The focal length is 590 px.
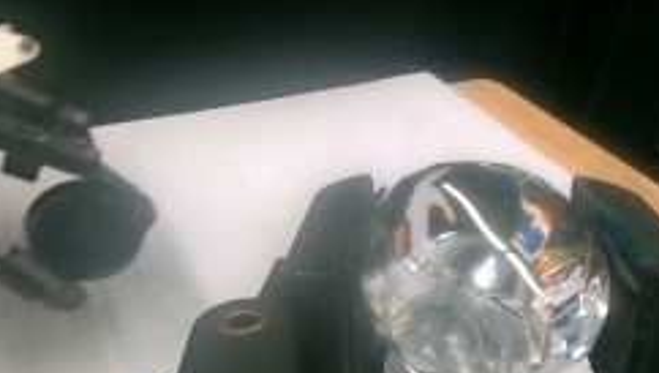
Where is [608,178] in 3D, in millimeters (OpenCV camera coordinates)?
(269, -8, 537)

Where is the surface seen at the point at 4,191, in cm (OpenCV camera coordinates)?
(-22.7, 0.5, 46.0)

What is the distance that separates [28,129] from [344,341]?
0.302m

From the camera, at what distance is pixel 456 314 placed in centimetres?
7.8

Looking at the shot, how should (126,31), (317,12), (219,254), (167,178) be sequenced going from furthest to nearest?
(317,12)
(126,31)
(167,178)
(219,254)

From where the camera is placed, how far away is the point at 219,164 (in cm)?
50.0

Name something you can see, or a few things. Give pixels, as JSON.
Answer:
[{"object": "glass knob", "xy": [486, 279]}]

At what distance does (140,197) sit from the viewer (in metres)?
0.340

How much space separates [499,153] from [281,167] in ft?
0.652

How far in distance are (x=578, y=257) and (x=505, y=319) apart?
0.015 meters

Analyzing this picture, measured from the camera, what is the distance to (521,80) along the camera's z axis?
1541 mm

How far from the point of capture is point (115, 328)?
35.6cm

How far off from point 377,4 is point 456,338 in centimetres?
115.1

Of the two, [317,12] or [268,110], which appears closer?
[268,110]

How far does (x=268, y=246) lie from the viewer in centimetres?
41.9

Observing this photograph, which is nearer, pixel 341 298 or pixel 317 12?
pixel 341 298

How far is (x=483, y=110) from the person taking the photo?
0.606m

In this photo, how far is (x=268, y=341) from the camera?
0.069m
